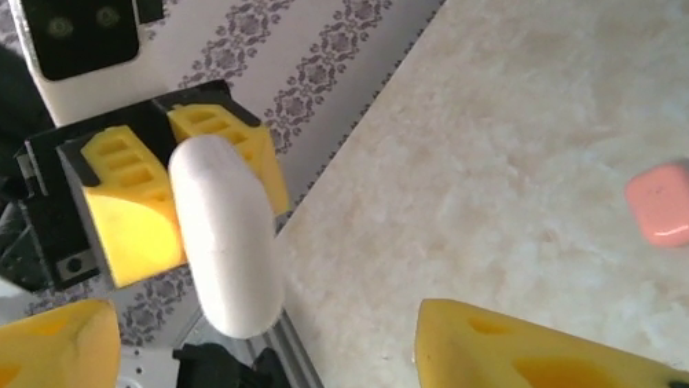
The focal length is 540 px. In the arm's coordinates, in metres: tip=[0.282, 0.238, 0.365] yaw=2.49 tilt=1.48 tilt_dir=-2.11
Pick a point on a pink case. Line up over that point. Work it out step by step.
Pink case: pixel (664, 204)
Going straight down, the gripper lands: below the image
Error right in the image ≈ 0.044 m
Error up in the image ≈ 0.220 m
Image right, in the arm's axes = (cos(yaw), sin(yaw)) = (cos(2.49), sin(2.49)) = (-0.795, 0.606)
Image up, in the arm's axes = (-sin(yaw), cos(yaw)) = (-0.606, -0.795)
Move = error right × image right + error up × image up = 0.044 × (-0.795, 0.606) + 0.220 × (-0.606, -0.795) = (-0.168, -0.148) m
New position = tip + move = (0.282, 0.238) + (-0.168, -0.148) = (0.114, 0.090) m
Distance to move = √((-0.168)² + (-0.148)²) = 0.224 m
Lined up before moving (within 0.02 m)? 0.224 ≥ 0.02, so no
